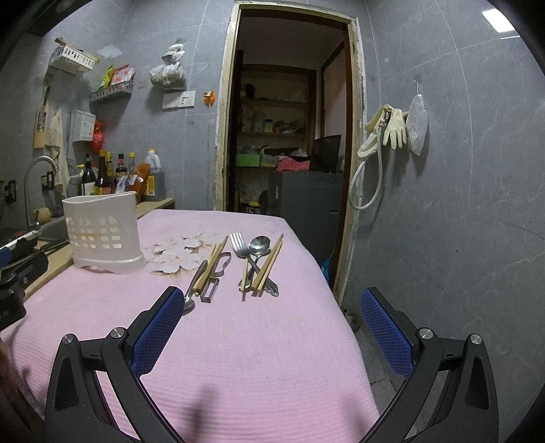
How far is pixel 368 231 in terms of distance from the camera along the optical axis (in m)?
1.093

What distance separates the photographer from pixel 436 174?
590mm

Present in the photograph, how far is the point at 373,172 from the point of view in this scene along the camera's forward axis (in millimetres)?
969

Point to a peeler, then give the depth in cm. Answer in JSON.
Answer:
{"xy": [213, 285], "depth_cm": 28.8}

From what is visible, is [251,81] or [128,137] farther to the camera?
[251,81]

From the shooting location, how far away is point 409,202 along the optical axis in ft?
2.509

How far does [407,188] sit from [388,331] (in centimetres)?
92.2

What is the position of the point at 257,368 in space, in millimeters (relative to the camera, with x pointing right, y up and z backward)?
(-12, -128, -159)

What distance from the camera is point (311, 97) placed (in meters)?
1.955

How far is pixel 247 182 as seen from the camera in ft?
7.400

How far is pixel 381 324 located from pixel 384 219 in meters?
1.040

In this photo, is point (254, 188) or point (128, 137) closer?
point (128, 137)

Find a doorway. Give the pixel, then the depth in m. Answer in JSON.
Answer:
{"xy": [290, 136], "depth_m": 2.158}

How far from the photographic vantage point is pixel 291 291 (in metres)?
0.283

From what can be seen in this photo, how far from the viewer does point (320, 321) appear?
0.742ft

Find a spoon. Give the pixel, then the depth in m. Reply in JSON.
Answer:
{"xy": [259, 247], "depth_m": 0.392}

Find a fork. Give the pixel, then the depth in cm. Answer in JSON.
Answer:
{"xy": [240, 250], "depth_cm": 40.0}

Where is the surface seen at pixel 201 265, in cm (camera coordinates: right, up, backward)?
(-11.6, -6.4, -33.3)

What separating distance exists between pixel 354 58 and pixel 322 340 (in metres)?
1.352

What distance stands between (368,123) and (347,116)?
0.725ft
